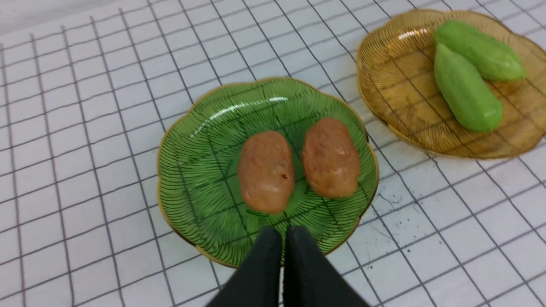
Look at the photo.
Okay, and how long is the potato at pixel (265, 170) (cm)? 9.0
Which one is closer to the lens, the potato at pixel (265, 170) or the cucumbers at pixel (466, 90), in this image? potato
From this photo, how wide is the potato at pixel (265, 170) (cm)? 6.1
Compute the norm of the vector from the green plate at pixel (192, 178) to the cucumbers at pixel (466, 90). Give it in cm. 34.8
